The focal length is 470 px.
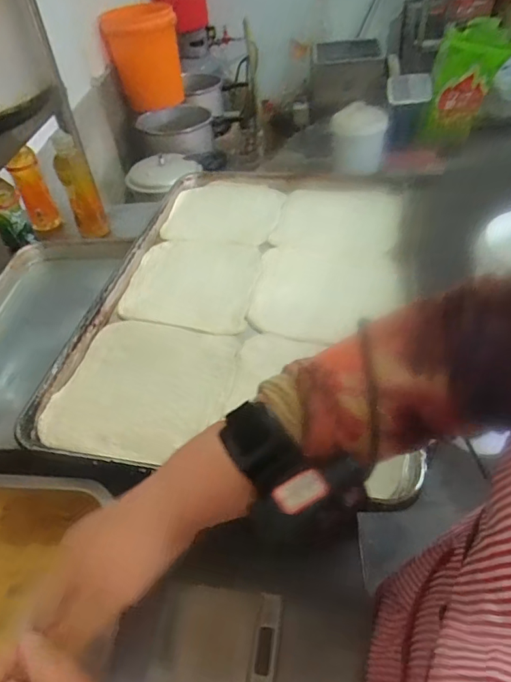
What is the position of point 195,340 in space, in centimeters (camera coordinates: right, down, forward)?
(-7.4, 0.0, 57.9)

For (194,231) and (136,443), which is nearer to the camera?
(136,443)

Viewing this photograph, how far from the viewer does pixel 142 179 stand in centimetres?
172.4

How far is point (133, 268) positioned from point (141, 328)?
0.416 ft

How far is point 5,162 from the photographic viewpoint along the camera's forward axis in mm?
1013

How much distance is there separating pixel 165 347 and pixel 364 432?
341mm

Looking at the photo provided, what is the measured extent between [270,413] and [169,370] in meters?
0.280

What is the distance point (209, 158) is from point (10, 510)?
1.688 m

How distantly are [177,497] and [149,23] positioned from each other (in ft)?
7.404

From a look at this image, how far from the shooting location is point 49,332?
0.681 metres

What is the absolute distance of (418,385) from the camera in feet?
0.931

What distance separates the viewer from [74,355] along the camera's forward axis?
0.556 meters

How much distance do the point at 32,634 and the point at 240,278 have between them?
475mm

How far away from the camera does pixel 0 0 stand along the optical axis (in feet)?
2.166

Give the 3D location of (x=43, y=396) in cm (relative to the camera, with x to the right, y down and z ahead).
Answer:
(-23.2, 6.1, 50.8)

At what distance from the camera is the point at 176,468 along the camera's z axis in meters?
0.287

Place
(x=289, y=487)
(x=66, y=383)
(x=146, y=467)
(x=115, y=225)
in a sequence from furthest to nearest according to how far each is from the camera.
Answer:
1. (x=115, y=225)
2. (x=66, y=383)
3. (x=146, y=467)
4. (x=289, y=487)

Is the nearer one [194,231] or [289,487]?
[289,487]

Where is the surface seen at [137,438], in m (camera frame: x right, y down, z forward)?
(-0.122, 0.101, 0.481)

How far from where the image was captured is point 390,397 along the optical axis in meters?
0.288

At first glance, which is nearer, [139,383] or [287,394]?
[287,394]

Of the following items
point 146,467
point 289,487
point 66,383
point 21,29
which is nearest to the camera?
point 289,487

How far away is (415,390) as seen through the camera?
0.935 ft
